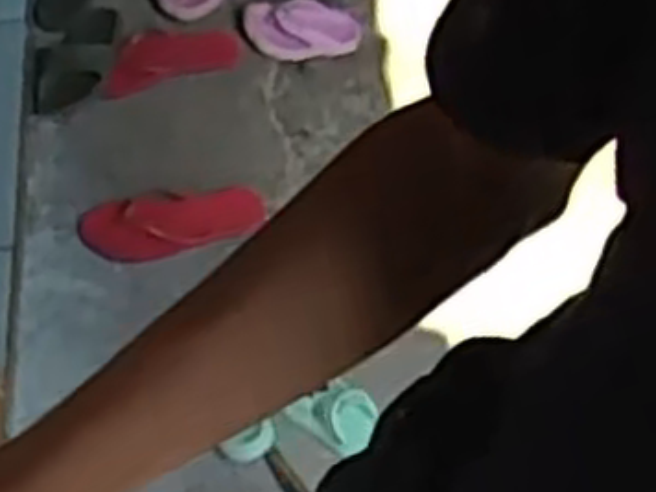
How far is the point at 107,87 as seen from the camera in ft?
6.235

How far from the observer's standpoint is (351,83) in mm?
2054

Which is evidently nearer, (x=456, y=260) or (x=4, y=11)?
(x=456, y=260)

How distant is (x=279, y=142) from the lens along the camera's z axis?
195.4 cm

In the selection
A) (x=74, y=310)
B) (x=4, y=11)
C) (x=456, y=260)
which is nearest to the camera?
(x=456, y=260)

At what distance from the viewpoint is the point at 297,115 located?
6.504ft

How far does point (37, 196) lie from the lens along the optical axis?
1810mm

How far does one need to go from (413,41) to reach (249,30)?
0.960 ft

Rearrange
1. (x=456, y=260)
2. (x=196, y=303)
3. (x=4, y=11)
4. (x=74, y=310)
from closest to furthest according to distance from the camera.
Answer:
(x=196, y=303) → (x=456, y=260) → (x=74, y=310) → (x=4, y=11)

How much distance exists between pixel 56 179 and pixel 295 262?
1417 mm

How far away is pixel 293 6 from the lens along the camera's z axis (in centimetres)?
202.0

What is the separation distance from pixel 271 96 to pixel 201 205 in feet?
0.958

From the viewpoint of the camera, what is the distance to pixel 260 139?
1951mm

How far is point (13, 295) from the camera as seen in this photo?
1724 millimetres

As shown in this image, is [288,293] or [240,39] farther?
[240,39]

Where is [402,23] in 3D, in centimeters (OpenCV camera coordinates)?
(12.3, -36.7, 212.3)

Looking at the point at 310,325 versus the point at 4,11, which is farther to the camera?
the point at 4,11

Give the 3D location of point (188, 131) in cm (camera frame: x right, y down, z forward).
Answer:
(-20.7, -17.0, 192.6)

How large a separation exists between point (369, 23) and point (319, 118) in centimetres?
22.0

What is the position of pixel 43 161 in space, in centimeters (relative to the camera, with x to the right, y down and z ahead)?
(-40.1, -12.0, 183.0)

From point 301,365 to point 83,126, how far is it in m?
1.452

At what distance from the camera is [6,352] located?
167.1 centimetres

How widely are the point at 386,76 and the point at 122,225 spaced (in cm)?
57.2
